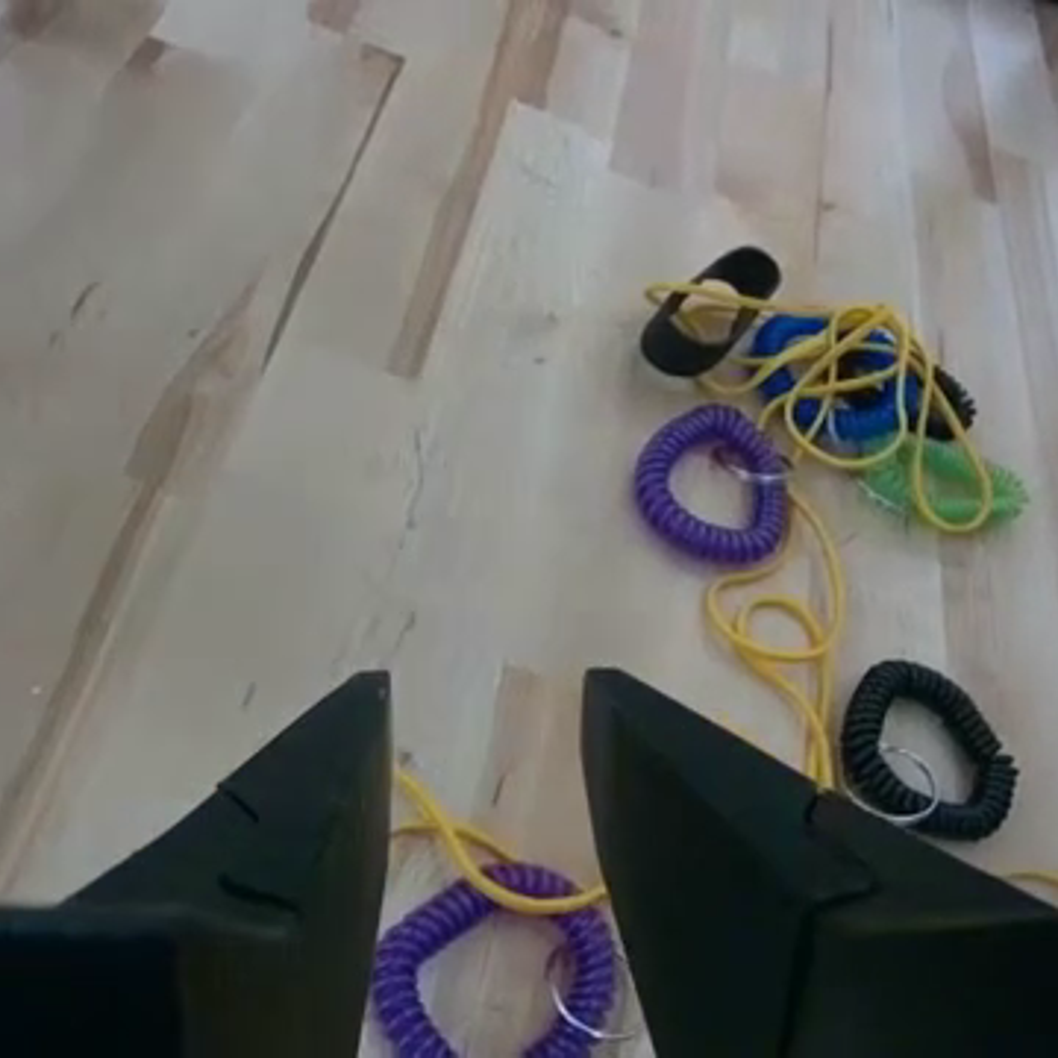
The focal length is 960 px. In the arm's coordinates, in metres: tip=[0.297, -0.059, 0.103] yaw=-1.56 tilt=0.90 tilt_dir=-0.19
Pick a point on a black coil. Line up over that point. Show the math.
Black coil: pixel (965, 821)
Going straight down, the gripper lands at: (322, 889)
Gap right in the image ≈ 0.164 m
Gap up in the image ≈ 0.021 m
Image right, in the arm's axes = (cos(yaw), sin(yaw)) = (cos(-1.56), sin(-1.56)) = (0.011, -1.000)
Image up, in the arm's axes = (-sin(yaw), cos(yaw)) = (1.000, 0.011)
Move = gap right * image right + gap up * image up = 0.164 * (0.011, -1.000) + 0.021 * (1.000, 0.011) = (0.023, -0.164) m
Goal = tip + move = (0.297, -0.059) + (0.023, -0.164) = (0.320, -0.223) m
Distance to move = sqrt(0.023^2 + (-0.164)^2) = 0.166 m
Lined up to begin with (within 0.02 m)? 0.166 >= 0.02, so no
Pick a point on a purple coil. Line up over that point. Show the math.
Purple coil: pixel (715, 424)
Going straight down, the gripper lands at: (322, 889)
Gap right in the image ≈ 0.120 m
Gap up in the image ≈ 0.146 m
Image right, in the arm's axes = (cos(yaw), sin(yaw)) = (cos(-1.56), sin(-1.56)) = (0.011, -1.000)
Image up, in the arm's axes = (-sin(yaw), cos(yaw)) = (1.000, 0.011)
Move = gap right * image right + gap up * image up = 0.120 * (0.011, -1.000) + 0.146 * (1.000, 0.011) = (0.147, -0.118) m
Goal = tip + move = (0.297, -0.059) + (0.147, -0.118) = (0.444, -0.177) m
Distance to move = sqrt(0.147^2 + (-0.118)^2) = 0.189 m
Lined up to begin with (within 0.02 m)? 0.189 >= 0.02, so no
